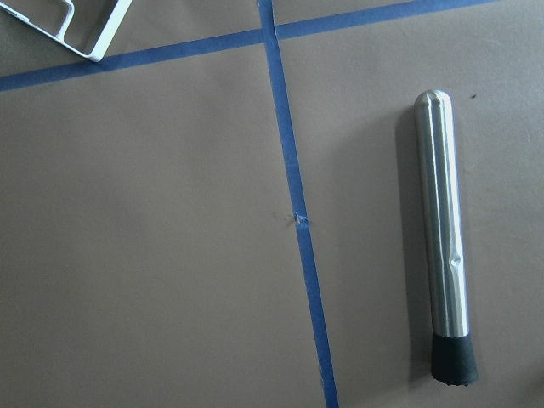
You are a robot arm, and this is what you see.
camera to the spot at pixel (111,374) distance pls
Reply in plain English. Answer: Its depth is about 30.6cm.
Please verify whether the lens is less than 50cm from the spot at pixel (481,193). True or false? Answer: true
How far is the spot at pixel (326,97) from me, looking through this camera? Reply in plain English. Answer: Roughly 28.2cm from the viewpoint.
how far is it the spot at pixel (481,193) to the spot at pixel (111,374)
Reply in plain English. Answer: Around 31.2cm, point to point.
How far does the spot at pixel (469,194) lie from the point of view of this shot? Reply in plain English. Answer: That's 29.0cm.
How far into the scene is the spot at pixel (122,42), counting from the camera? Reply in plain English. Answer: Roughly 27.7cm from the viewpoint.
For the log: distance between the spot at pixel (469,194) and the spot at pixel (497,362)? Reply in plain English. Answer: About 13.5cm.
